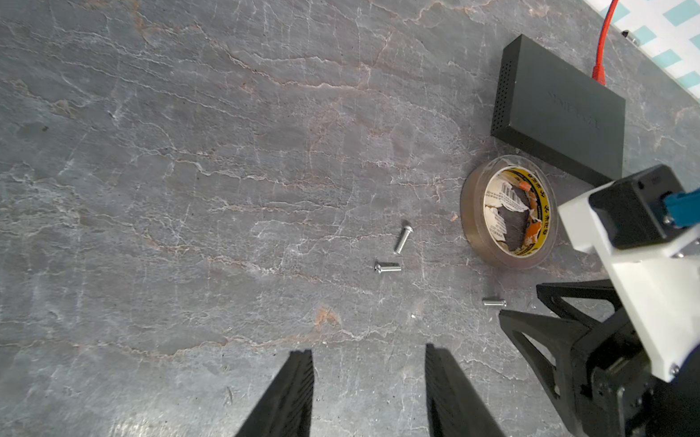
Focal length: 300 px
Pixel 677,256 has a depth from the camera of fourteen centimetres.
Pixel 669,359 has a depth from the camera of fourteen centimetres.
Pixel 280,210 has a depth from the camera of twenty-three centimetres.
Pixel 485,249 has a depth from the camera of twenty-six centimetres.
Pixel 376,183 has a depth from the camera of twenty-five centimetres.
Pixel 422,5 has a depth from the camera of twenty-eight centimetres.
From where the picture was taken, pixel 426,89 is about twenty-eight centimetres away.
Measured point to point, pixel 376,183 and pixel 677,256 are eighteen centimetres apart.
